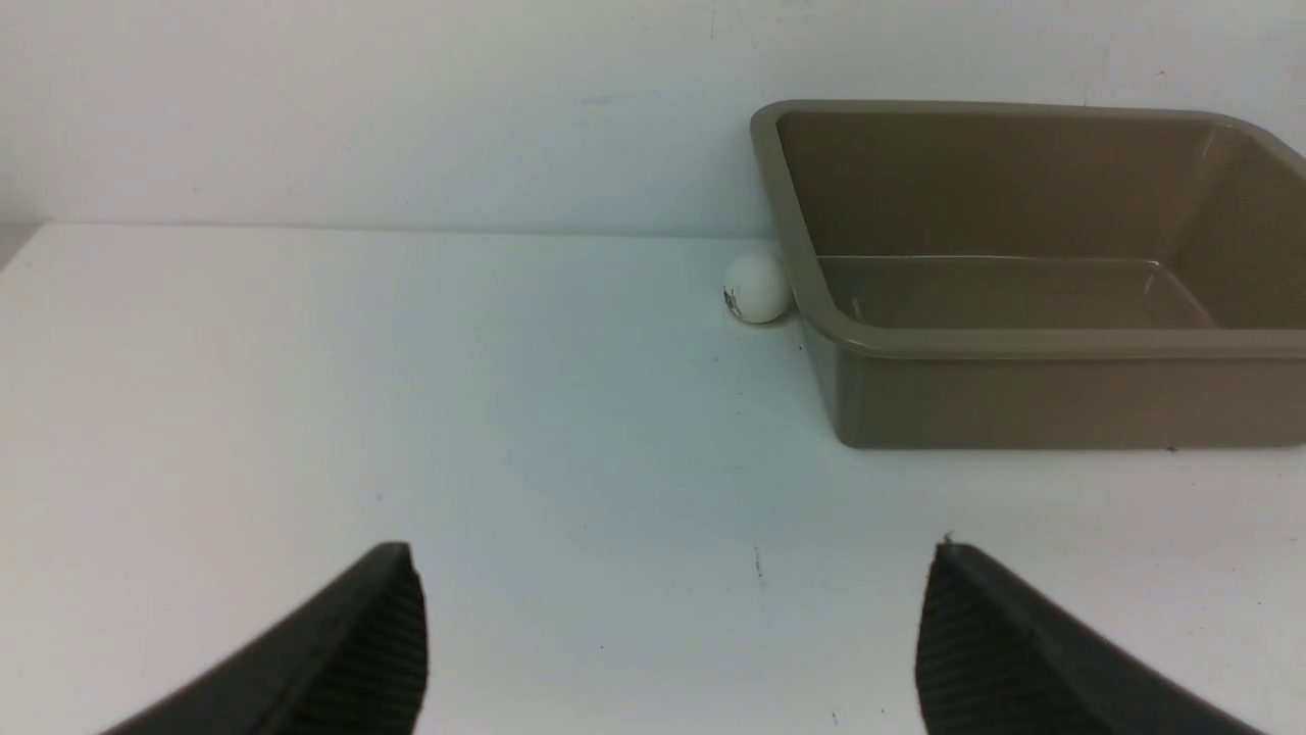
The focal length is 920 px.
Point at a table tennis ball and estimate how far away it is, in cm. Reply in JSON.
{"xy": [756, 288], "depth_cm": 50.7}
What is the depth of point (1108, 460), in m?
0.458
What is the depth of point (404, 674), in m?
0.108
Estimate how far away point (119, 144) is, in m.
0.535
